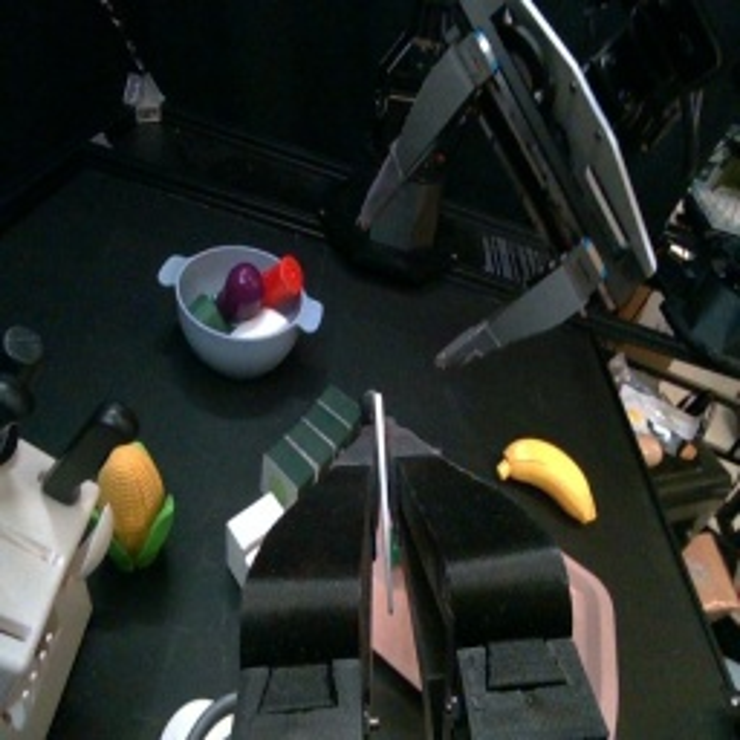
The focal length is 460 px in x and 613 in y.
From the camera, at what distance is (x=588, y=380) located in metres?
0.58

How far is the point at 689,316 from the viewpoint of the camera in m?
0.69

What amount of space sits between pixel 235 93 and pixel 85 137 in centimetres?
24.9

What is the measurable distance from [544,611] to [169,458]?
348 millimetres

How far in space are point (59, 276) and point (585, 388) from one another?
1.980 feet

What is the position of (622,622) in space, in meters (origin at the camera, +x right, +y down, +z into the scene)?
(0.209, 0.155, 0.373)

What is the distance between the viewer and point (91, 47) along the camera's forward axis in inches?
24.31

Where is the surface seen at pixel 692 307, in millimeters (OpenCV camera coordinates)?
(493, -76, 688)

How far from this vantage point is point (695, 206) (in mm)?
887

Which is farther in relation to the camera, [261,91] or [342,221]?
[261,91]

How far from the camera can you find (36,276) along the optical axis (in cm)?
45.0

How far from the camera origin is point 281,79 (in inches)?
29.82

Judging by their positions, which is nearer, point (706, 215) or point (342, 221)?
point (342, 221)

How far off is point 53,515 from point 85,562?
2.1cm

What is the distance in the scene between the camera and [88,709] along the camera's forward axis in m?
0.25

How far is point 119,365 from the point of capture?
40.7cm

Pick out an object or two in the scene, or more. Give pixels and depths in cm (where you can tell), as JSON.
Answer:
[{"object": "blade", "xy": [380, 449]}, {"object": "banana", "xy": [544, 475], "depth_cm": 42.2}, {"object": "bowl", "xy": [244, 307], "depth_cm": 42.3}]

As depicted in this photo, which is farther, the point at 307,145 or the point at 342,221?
the point at 307,145
